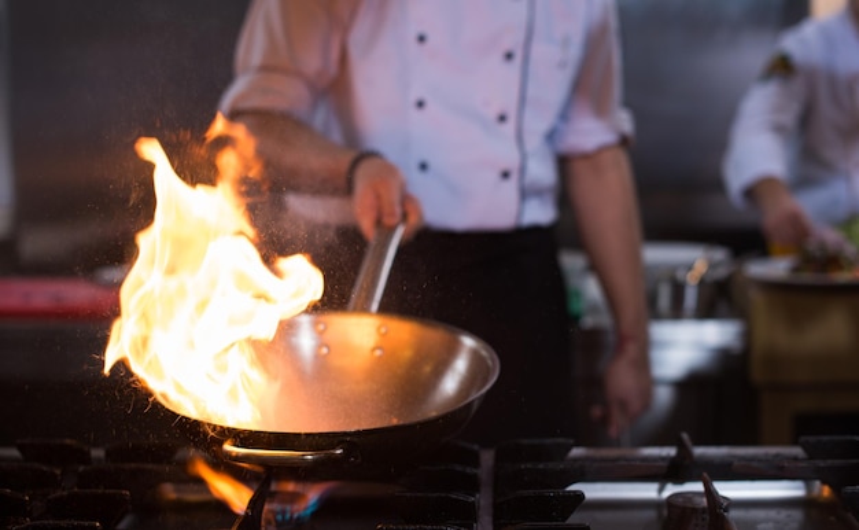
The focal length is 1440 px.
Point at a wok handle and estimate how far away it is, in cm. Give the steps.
Position in the image: (280, 456)
Opposite edges: (222, 452), (346, 457)
Span in the image = sqrt((346 - 222)^2 + (457 - 452)^2) = 124 px
Actual span ≈ 12.5 cm
Distance from the camera = focal length * actual span / span in the image = 1440 * 12.5 / 124 = 145.2 cm
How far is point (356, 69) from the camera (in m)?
2.082
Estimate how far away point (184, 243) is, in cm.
174.1
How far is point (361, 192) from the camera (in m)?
1.816
